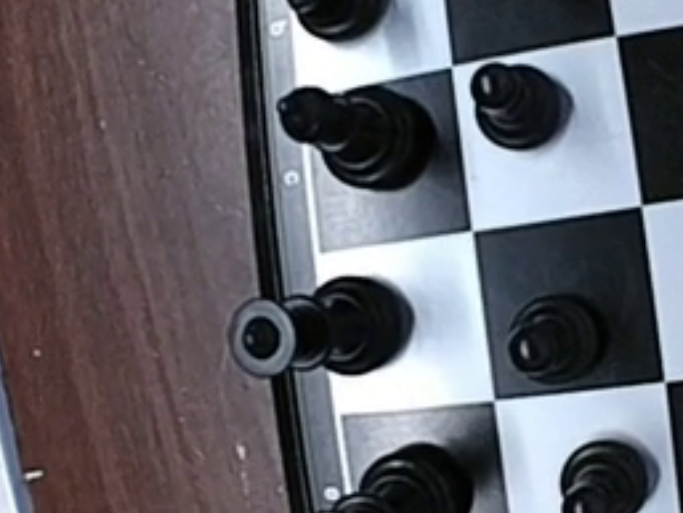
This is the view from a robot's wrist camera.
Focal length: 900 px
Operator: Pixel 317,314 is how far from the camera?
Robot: Roughly 15 centimeters.
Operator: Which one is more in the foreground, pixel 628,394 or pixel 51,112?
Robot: The closer one is pixel 628,394.
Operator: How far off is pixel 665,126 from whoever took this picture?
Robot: 15 centimeters from the camera.
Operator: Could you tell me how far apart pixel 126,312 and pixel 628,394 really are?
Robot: approx 12 centimeters
